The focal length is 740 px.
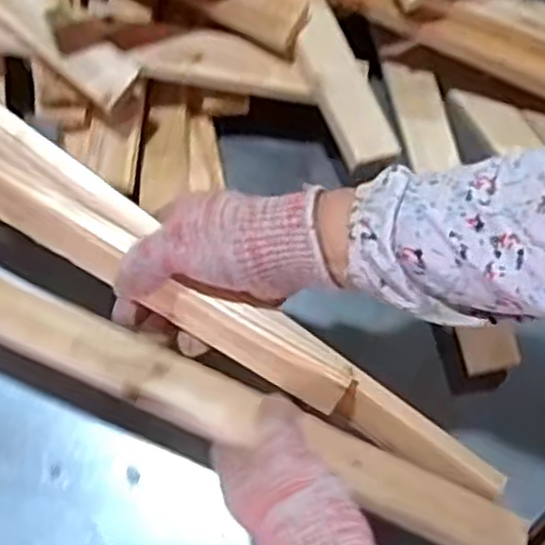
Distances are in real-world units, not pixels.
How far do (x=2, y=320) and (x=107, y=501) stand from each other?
176 millimetres

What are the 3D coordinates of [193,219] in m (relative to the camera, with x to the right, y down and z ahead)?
(-0.047, -0.029, 0.446)

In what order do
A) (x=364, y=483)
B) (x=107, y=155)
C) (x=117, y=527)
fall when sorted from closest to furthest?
1. (x=364, y=483)
2. (x=117, y=527)
3. (x=107, y=155)

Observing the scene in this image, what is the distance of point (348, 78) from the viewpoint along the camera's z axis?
0.60 m

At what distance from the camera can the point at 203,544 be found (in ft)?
1.81

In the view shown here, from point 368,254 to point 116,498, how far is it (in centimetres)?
29.3

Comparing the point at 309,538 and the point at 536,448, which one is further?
the point at 536,448

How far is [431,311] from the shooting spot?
430 millimetres

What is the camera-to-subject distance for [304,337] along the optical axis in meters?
0.47

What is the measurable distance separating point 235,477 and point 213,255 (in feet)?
0.46

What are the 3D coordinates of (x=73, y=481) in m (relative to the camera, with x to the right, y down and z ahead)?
(-0.158, 0.166, 0.569)

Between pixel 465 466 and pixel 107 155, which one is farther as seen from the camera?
pixel 107 155

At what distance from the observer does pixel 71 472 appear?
57.0 cm

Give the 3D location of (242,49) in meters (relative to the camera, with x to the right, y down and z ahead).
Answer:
(-0.024, -0.174, 0.621)

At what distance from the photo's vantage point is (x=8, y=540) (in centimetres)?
55.1

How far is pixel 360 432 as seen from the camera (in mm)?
492

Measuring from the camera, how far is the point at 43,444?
1.890 ft

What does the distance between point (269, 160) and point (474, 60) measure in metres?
0.19

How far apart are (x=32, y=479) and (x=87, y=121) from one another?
11.58 inches

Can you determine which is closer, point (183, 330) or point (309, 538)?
point (309, 538)

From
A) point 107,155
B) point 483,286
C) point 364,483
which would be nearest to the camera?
point 483,286

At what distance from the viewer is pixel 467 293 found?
16.42 inches

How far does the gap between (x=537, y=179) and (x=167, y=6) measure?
38.2 cm
